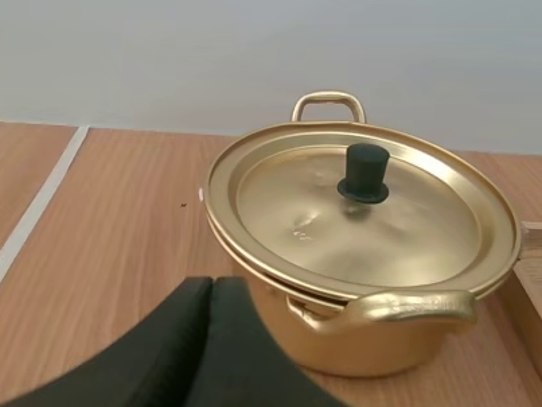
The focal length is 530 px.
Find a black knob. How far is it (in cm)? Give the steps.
Pixel: (362, 185)
Edges: (362, 202), (364, 143)
Size in the image = √((364 - 362)² + (202 - 143)²) = 59 px
True size ≈ 3.1 cm
Depth = focal length × true size / size in the image = 530 × 3.1 / 59 = 27.8 cm
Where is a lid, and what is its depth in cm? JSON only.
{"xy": [404, 217], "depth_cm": 26.9}
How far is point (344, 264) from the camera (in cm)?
24.1
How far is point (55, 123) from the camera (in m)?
0.488
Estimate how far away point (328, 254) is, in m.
0.246
